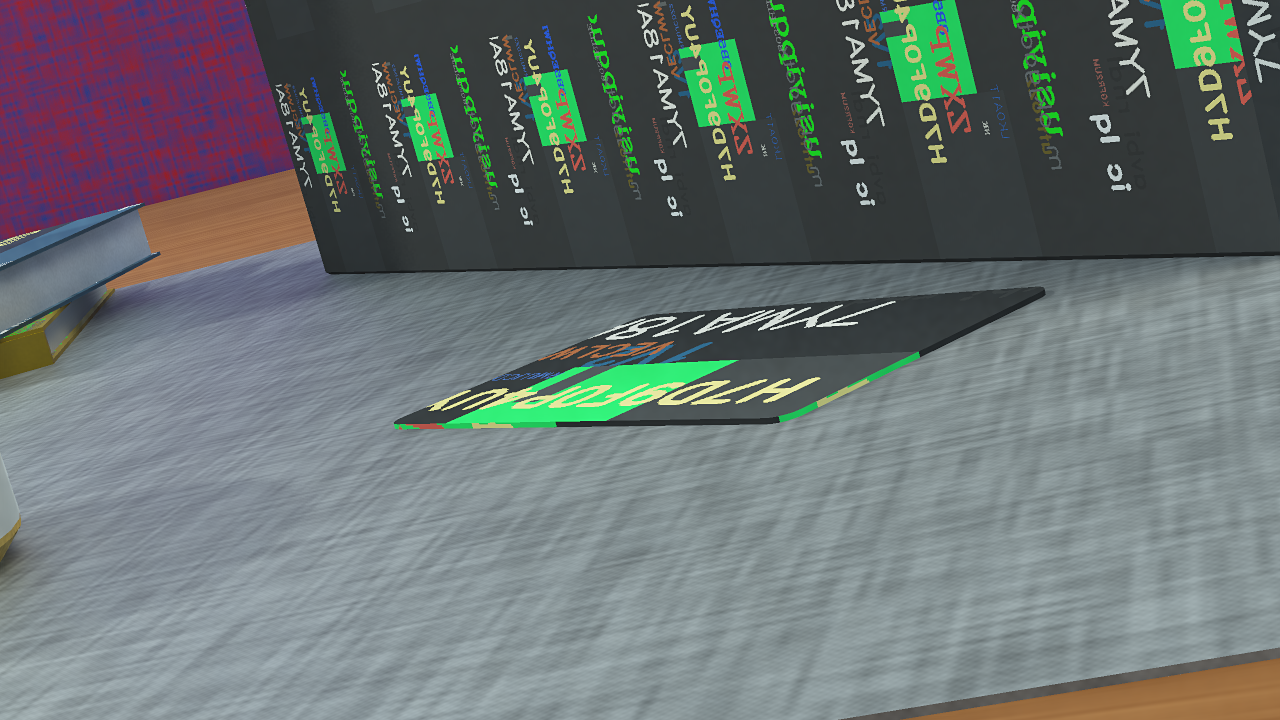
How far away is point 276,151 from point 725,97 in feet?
2.260

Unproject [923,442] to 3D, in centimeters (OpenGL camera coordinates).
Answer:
(3.1, -0.9, -24.3)

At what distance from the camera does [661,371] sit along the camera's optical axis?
317 millimetres

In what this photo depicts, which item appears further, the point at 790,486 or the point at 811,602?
the point at 790,486

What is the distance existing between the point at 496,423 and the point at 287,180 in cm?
67.4

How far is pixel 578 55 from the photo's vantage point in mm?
418

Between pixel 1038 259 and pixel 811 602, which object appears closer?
pixel 811 602

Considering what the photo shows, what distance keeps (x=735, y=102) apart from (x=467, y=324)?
0.071 meters

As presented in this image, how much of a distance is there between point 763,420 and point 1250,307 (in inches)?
2.33

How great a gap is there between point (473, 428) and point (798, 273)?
7.8 centimetres

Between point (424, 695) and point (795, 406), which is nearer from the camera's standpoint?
point (424, 695)

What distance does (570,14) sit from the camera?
1.364ft

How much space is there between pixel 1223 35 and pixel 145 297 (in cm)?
40.7

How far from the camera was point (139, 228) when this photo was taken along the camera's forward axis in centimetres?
63.5

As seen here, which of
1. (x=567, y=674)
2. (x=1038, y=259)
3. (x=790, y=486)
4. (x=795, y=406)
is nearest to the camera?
(x=567, y=674)

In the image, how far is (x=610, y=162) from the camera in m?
0.421

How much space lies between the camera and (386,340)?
424 millimetres

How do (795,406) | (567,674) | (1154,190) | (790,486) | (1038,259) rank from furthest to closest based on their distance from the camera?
(1038,259) > (1154,190) > (795,406) > (790,486) > (567,674)

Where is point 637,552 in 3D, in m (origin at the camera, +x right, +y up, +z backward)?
(0.000, -0.020, -0.231)

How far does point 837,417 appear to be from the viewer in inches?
10.43

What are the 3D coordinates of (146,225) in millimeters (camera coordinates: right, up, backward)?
(-206, 56, -930)

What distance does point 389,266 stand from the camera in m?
0.524

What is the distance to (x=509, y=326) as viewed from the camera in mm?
400
